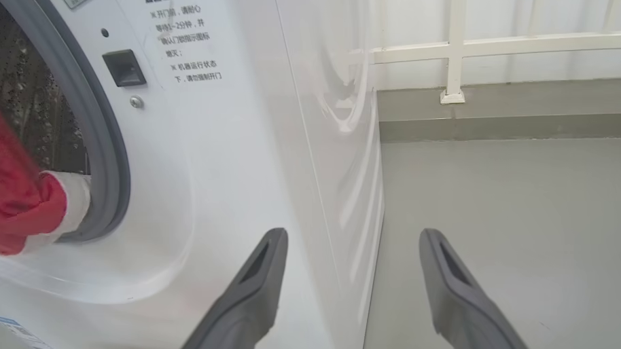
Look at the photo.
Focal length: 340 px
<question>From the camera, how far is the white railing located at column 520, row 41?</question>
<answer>100 cm</answer>
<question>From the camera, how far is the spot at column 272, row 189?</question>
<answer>24 cm</answer>
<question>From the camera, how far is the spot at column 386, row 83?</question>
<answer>128 cm</answer>
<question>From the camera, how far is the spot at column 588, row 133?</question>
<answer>92 cm</answer>
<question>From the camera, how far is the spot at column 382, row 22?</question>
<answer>113 cm</answer>
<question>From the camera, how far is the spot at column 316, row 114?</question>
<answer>30 cm</answer>
